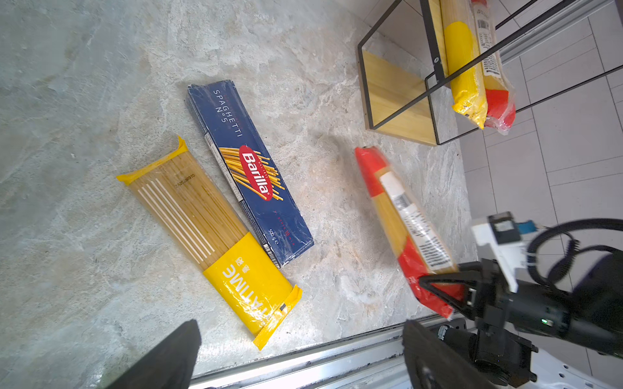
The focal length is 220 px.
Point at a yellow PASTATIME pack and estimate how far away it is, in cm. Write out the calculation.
Pixel: (245, 277)
Opposite edges: (223, 255), (281, 320)
Span in pixels = √((281 - 223)² + (320 - 255)²) = 87 px
Real span ≈ 12.1 cm
Depth = focal length · real span / span in pixels = 220 · 12.1 / 87 = 30.6 cm
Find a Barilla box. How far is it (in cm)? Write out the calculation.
Pixel: (250, 169)
Opposite edges: (227, 180), (271, 157)
Span in pixels = √((271 - 227)² + (180 - 157)²) = 50 px
Real span ≈ 7.5 cm
Depth = focal length · real span / span in pixels = 220 · 7.5 / 50 = 33.0 cm
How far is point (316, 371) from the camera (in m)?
0.349
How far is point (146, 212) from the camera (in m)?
0.272
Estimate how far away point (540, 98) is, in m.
0.675
